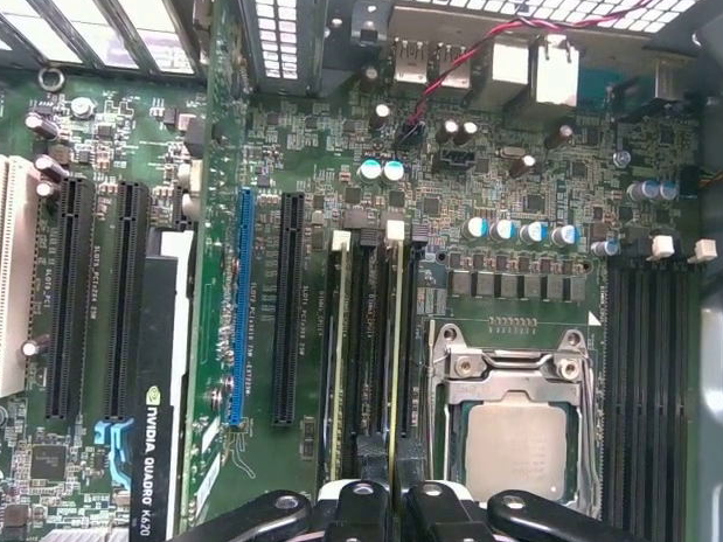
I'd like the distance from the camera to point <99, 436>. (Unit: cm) Close to 16.3 cm.
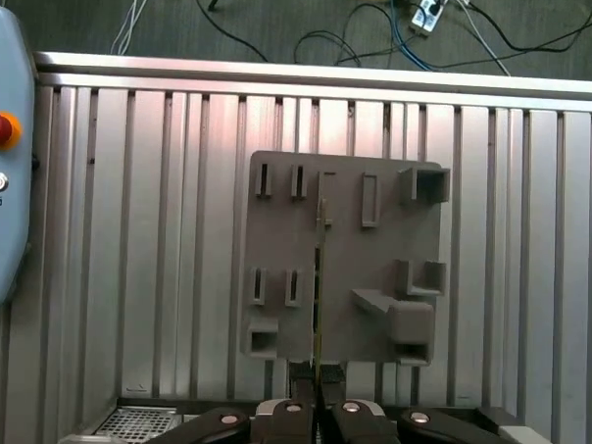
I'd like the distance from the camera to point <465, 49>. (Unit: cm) Close to 131.6 cm.
